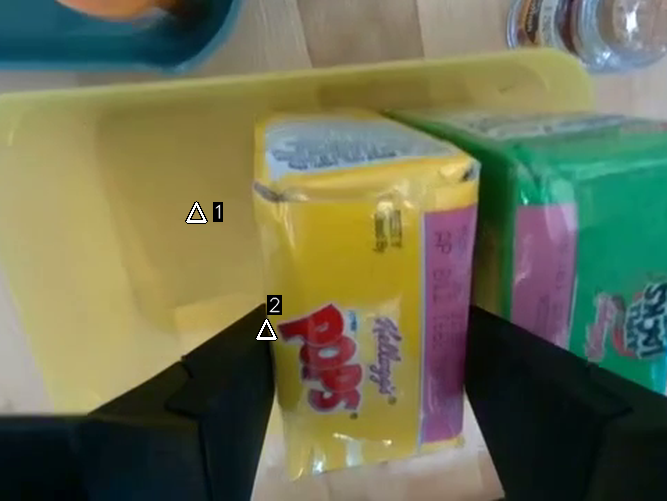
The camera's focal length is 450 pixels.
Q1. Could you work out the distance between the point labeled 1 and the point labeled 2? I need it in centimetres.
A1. 12.6

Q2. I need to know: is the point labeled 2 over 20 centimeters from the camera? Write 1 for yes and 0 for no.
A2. 0

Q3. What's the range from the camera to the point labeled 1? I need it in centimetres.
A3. 20.2

